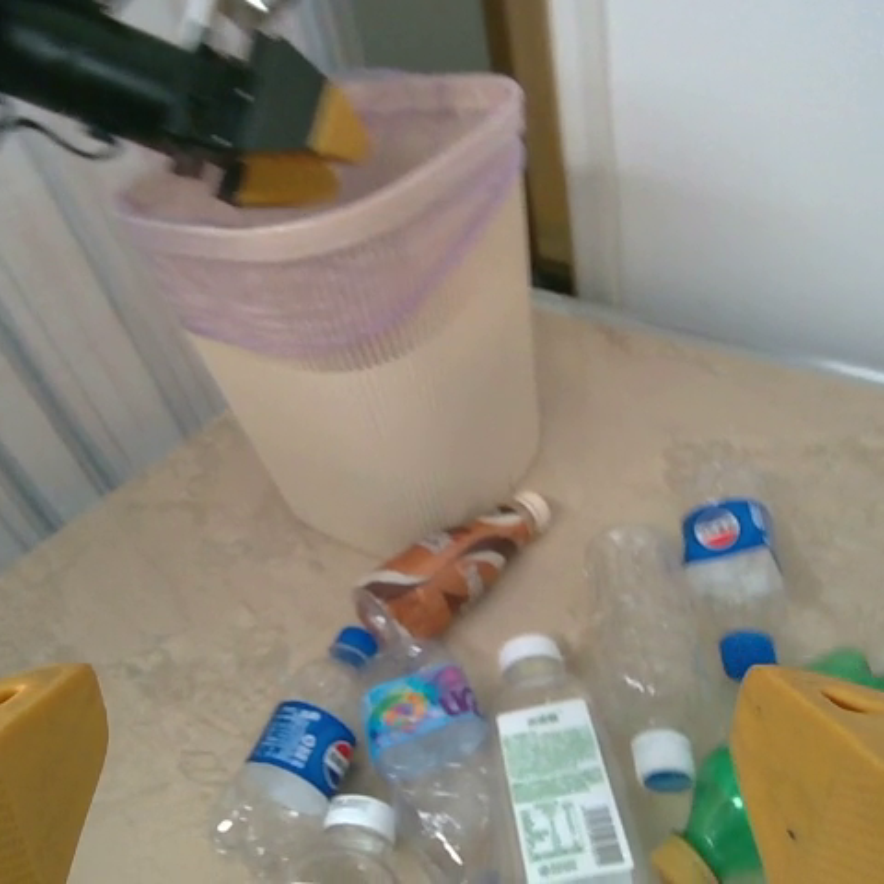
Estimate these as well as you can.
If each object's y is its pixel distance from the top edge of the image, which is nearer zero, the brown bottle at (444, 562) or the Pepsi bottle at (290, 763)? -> The brown bottle.
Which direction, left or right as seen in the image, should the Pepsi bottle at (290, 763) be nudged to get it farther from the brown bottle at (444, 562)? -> Left.
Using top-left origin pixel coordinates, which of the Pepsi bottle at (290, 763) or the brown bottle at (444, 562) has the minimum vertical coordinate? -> The brown bottle.
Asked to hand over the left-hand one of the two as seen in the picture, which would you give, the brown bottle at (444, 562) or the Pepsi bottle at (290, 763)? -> The Pepsi bottle.
